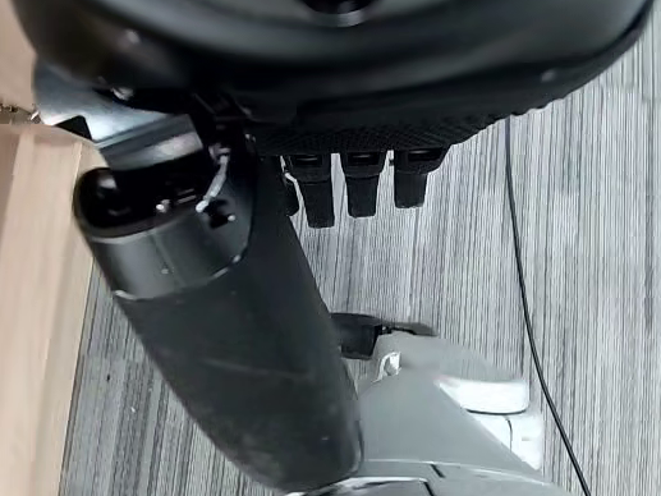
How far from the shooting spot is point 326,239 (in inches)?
22.13

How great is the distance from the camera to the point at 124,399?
55.6 centimetres

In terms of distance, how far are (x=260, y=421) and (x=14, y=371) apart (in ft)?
1.98

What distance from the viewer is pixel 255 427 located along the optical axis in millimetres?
86

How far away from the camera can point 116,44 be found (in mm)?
45

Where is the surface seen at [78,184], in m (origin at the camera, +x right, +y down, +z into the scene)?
(-0.041, -0.010, 0.061)

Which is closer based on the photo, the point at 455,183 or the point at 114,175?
the point at 114,175

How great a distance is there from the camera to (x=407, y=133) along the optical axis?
6.8cm

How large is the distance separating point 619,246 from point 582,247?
1.82 inches

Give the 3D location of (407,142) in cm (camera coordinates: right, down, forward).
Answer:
(1.4, -1.9, 7.2)

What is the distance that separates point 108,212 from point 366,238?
1.656 feet

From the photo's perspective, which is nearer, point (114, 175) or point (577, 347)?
point (114, 175)

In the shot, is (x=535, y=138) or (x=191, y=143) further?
(x=535, y=138)

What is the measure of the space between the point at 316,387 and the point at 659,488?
640 millimetres

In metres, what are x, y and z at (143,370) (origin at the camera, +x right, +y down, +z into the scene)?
(-0.275, 0.179, 0.559)

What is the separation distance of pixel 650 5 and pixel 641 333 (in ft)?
1.99

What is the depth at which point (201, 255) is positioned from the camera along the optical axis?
0.06 meters

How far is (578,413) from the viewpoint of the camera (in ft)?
1.68

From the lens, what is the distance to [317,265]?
0.56m

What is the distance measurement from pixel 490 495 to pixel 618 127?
0.60m

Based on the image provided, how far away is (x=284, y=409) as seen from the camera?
86mm
